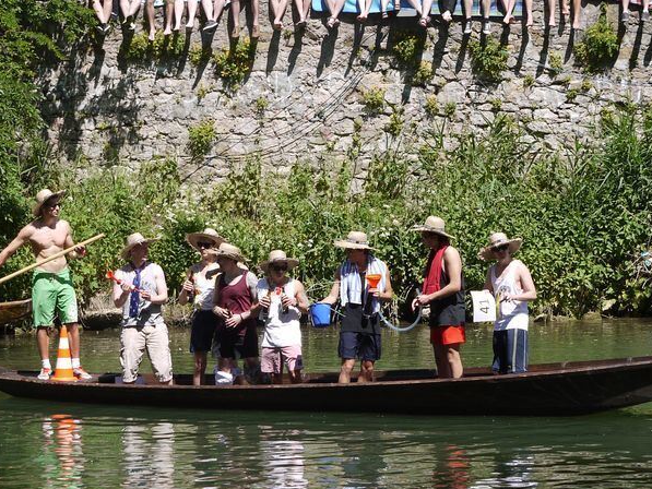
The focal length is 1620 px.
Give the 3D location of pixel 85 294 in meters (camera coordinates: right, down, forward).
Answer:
(-3.30, 0.68, 22.35)

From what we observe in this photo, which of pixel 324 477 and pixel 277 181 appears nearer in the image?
pixel 324 477

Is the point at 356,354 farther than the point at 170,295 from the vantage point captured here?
No

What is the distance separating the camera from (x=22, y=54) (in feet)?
75.4

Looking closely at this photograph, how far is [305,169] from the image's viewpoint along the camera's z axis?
77.8ft

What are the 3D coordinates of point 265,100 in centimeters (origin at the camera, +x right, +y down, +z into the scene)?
(-89, -213, 2400)

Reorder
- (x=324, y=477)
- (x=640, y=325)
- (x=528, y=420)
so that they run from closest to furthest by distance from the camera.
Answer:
(x=324, y=477)
(x=528, y=420)
(x=640, y=325)

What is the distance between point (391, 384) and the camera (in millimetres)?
13475

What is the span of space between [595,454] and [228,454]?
9.11 ft

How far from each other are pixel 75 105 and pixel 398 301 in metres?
6.16

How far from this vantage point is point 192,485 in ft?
36.7

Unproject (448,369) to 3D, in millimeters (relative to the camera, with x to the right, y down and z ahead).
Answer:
(1042, 1066, 13761)

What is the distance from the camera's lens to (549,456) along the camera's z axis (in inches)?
467

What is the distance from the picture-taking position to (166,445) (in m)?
12.9

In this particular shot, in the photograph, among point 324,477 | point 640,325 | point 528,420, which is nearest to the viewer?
point 324,477

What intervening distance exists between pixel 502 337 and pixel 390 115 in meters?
10.5

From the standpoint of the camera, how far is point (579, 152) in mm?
23166

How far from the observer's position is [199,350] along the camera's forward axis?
48.2ft

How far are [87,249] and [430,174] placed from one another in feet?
16.4

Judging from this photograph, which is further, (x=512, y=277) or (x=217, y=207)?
(x=217, y=207)

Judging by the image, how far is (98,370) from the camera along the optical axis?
1771 cm

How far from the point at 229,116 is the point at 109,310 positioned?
358 centimetres

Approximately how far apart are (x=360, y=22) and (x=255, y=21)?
1.57 metres
